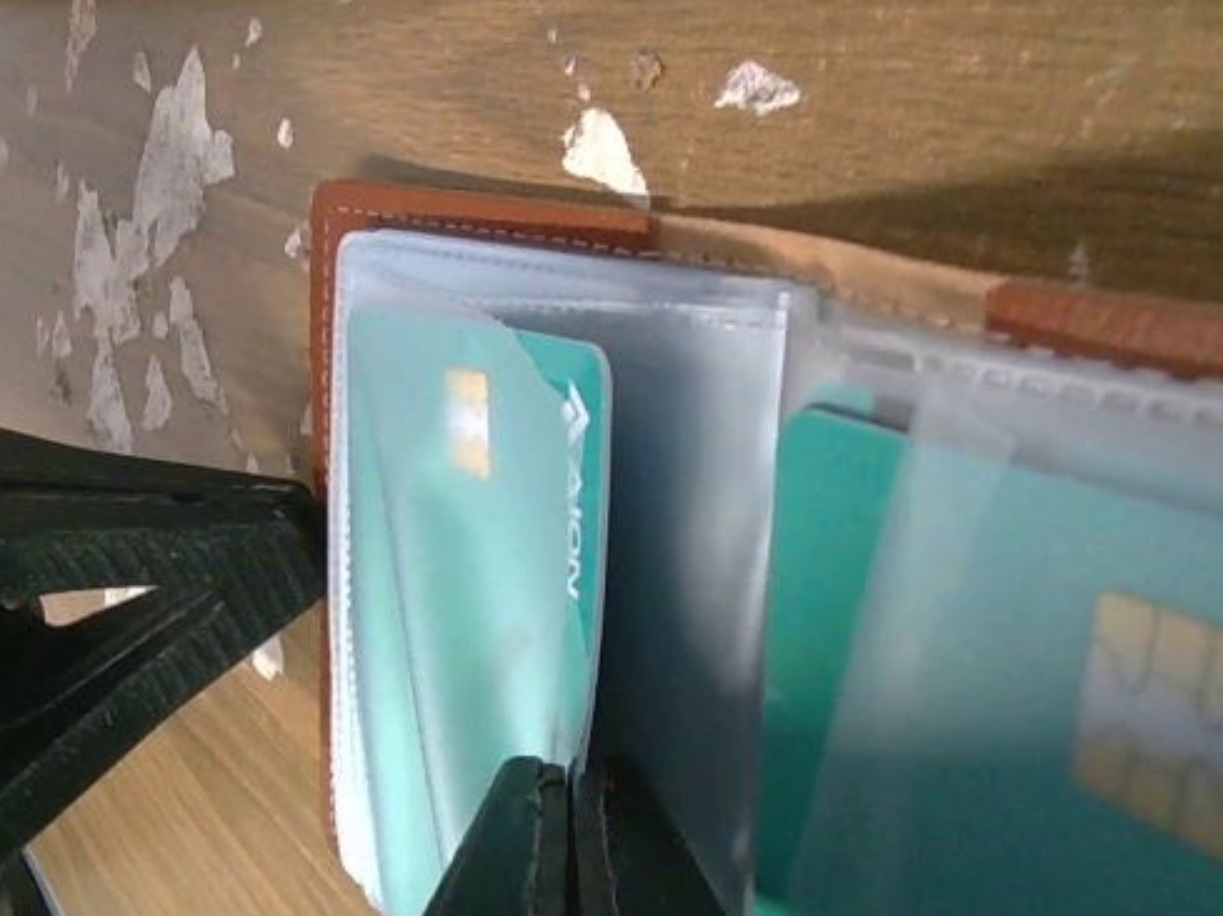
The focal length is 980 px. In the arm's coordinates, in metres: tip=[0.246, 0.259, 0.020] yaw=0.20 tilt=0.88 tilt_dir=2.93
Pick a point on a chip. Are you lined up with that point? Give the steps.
Chip: at (1116, 722)
Where the gripper would land, going straight down: (659, 773)
Error right in the picture ≈ 0.046 m
Error up in the picture ≈ 0.021 m
Picture right, in the arm's axes = (cos(yaw), sin(yaw)) = (cos(0.20), sin(0.20)) = (0.980, 0.199)
Picture up, in the arm's axes = (-sin(yaw), cos(yaw)) = (-0.199, 0.980)
Move = error right × picture right + error up × picture up = 0.046 × (0.980, 0.199) + 0.021 × (-0.199, 0.980) = (0.041, 0.030) m
Target = tip + move = (0.246, 0.259) + (0.041, 0.030) = (0.287, 0.289) m
Length of the move = √(0.041² + 0.030²) = 0.051 m
Lined up (within 0.02 m)? 0.051 ≥ 0.02, so no
